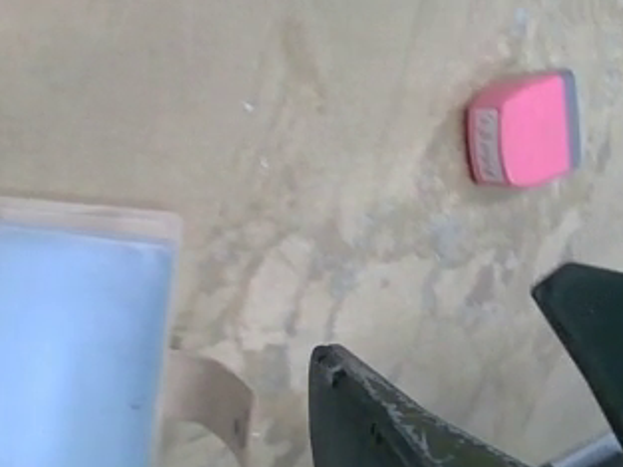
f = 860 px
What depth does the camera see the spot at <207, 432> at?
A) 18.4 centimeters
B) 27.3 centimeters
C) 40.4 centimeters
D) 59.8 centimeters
B) 27.3 centimeters
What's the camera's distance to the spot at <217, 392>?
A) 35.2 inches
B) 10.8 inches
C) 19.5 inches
B) 10.8 inches
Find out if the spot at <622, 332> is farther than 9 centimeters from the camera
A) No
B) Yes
B) Yes
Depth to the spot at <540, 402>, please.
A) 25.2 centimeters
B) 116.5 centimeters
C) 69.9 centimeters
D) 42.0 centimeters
D) 42.0 centimeters
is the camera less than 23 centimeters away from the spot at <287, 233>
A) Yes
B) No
B) No
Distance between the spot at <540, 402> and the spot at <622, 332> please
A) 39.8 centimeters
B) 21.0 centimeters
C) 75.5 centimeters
B) 21.0 centimeters
